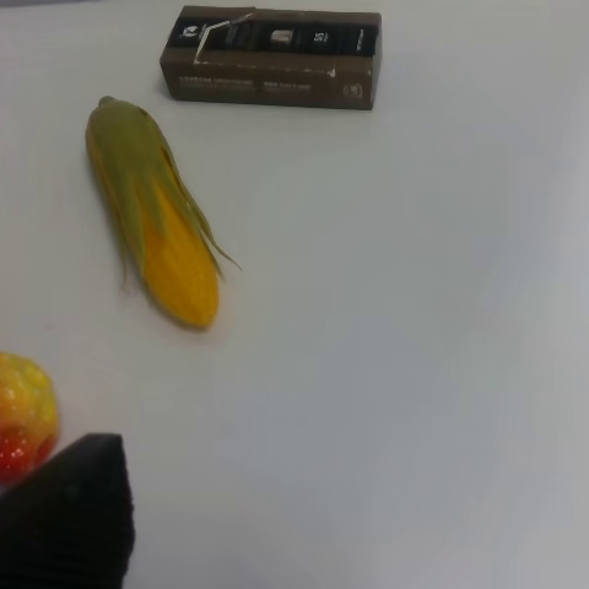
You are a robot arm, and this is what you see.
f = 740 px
**Question:** How far is the rainbow ball located at [25, 411] in front of your fingers, counting only the gripper's forward direction?
(A) 188 millimeters
(B) 98 millimeters
**Answer:** (A)

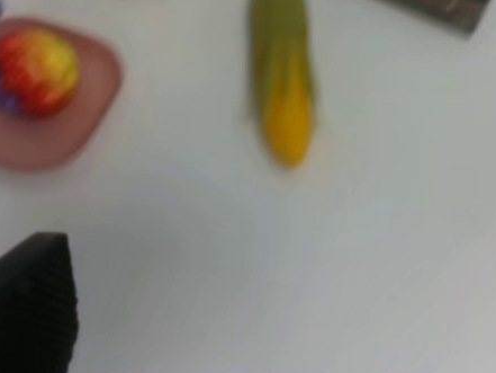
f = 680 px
**Question:** How far is the plate located at [95, 113] in front of your fingers, counting only the gripper's forward direction?
(A) 713 millimeters
(B) 381 millimeters
**Answer:** (B)

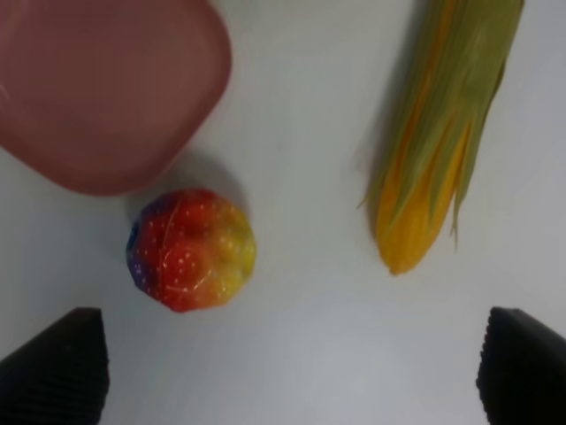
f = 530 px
**Question:** How far is the ball in front of your fingers, counting only the gripper's forward direction?
(A) 65 millimeters
(B) 130 millimeters
(C) 16 millimeters
(D) 32 millimeters
**Answer:** (B)

